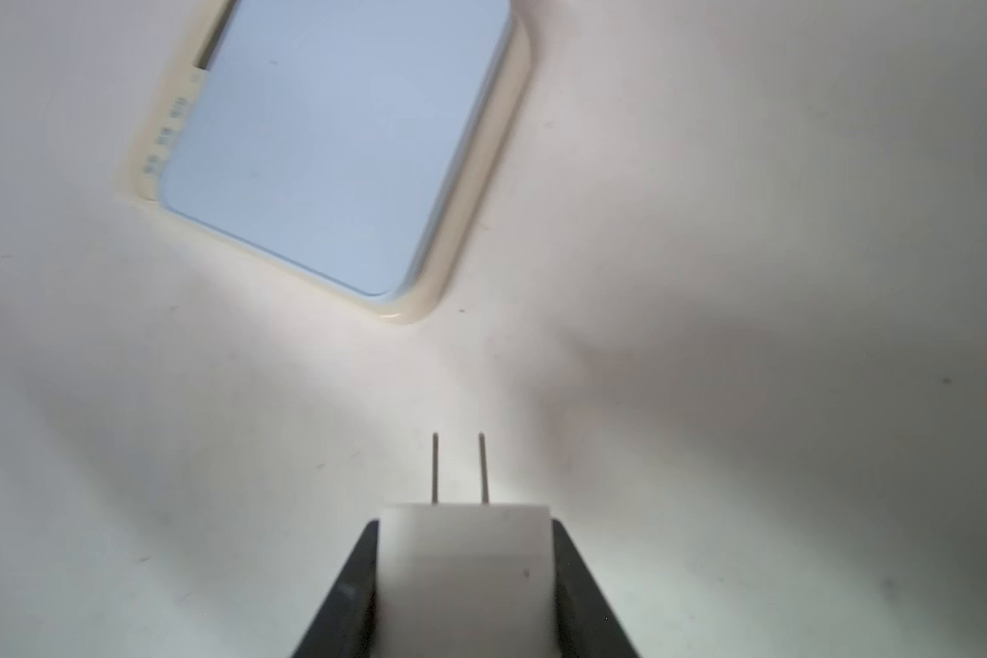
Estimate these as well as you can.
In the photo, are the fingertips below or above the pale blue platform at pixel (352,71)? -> Below.
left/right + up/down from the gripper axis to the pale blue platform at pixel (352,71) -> Left: 47 mm; up: 85 mm.
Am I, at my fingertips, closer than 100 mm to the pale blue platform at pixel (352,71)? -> No.
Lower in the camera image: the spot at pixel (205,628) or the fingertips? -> The spot at pixel (205,628).
